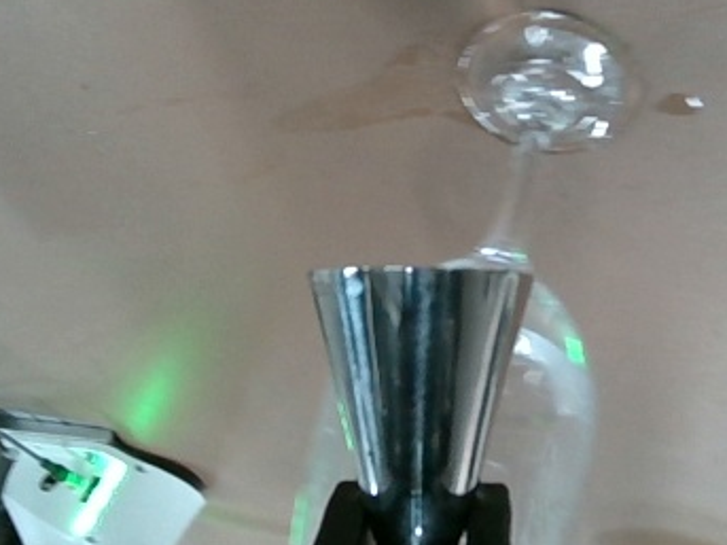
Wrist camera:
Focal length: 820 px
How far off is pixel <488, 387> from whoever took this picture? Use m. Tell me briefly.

Approximately 0.139 metres.

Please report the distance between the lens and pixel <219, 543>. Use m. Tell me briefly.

About 1.128 metres.

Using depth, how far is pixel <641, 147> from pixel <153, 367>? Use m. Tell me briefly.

About 0.463 metres.

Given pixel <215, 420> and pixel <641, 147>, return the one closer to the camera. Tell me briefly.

The nearer one is pixel <641, 147>.

